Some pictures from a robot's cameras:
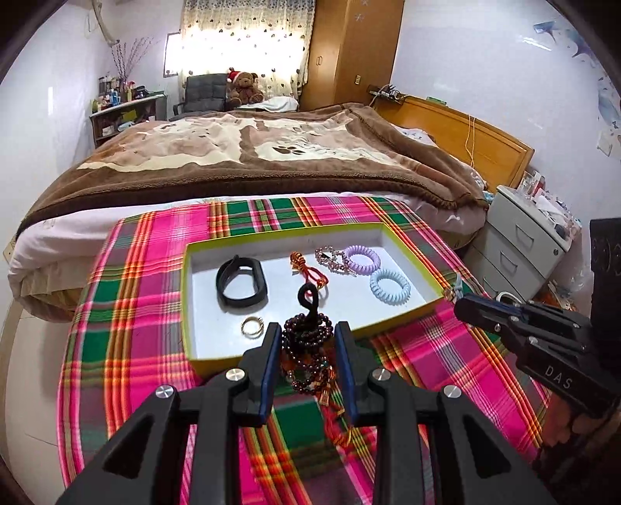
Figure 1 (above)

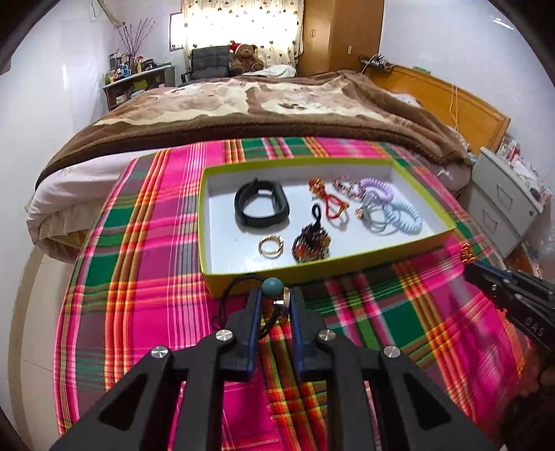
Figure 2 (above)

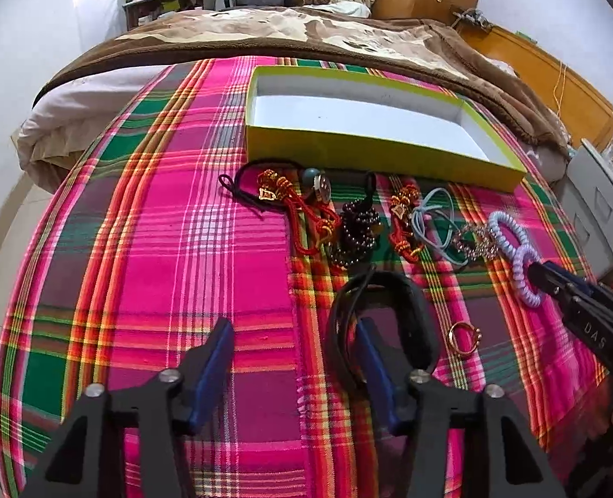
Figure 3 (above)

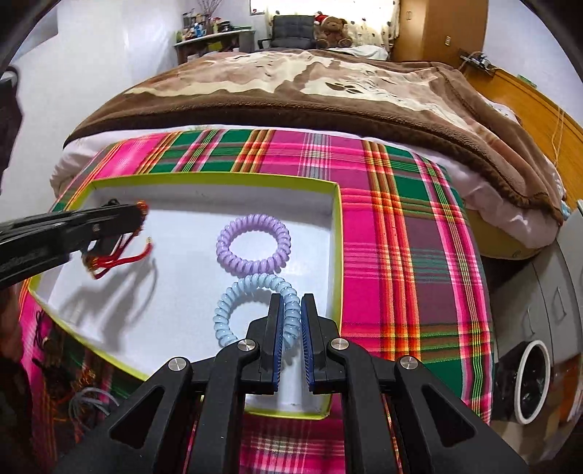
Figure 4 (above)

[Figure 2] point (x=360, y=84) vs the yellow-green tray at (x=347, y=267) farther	point (x=360, y=84)
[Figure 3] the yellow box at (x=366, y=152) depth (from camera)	7.2 inches
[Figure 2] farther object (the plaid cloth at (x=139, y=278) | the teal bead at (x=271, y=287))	the plaid cloth
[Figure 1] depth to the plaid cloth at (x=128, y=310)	8.2 inches
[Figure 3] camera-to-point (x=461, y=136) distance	10.9 inches
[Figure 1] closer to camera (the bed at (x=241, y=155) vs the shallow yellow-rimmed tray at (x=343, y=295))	the shallow yellow-rimmed tray
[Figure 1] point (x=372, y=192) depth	23.5 inches
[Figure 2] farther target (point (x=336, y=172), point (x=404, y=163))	point (x=404, y=163)
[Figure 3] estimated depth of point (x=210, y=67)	12.1 inches
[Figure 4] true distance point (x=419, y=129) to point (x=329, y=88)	16.1 inches
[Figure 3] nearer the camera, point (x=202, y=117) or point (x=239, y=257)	point (x=239, y=257)
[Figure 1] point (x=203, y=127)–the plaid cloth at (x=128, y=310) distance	48.3 inches
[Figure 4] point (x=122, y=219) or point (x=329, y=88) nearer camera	point (x=122, y=219)
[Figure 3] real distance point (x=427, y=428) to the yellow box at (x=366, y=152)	6.9 inches
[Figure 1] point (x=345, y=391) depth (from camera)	3.1 inches
